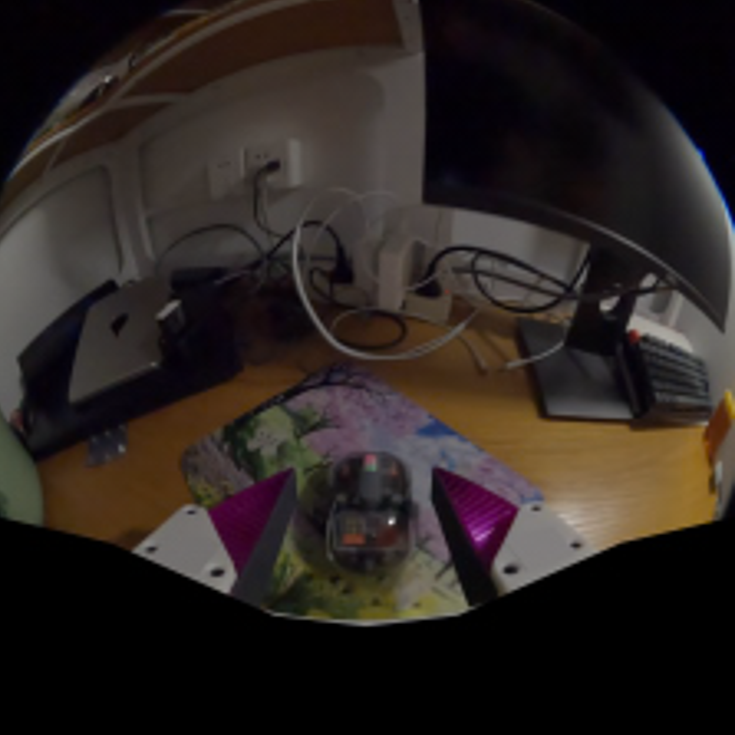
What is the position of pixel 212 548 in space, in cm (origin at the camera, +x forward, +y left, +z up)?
(7.3, 5.3, -6.3)

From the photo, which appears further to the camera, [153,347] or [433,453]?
[153,347]

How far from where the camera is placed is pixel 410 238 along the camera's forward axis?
352 millimetres

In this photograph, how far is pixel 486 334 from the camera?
37.7cm

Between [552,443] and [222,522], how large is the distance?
286 millimetres

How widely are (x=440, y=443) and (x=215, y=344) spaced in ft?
0.870

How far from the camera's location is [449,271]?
405 millimetres

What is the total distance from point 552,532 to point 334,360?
0.937ft

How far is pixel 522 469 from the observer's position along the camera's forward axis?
22.3cm

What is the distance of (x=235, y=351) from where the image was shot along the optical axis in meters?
0.314

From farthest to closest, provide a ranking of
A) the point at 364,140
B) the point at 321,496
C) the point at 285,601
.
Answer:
the point at 364,140 → the point at 321,496 → the point at 285,601

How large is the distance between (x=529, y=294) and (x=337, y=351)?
1.167ft

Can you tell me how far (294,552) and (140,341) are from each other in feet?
0.988

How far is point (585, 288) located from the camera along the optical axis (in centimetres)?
28.5

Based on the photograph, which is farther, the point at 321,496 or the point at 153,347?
the point at 153,347

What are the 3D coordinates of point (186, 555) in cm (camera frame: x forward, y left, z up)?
(6.5, 6.0, -6.3)

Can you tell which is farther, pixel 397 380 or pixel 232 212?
pixel 232 212

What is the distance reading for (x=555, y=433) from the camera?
0.248 metres

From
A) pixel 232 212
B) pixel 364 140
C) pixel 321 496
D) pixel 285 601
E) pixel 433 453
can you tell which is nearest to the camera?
pixel 285 601

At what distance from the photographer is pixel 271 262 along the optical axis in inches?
18.06

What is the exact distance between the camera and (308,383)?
30.2 centimetres

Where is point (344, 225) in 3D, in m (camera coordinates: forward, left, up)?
(0.436, 0.038, 0.234)

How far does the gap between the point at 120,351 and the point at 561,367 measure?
22.09 inches
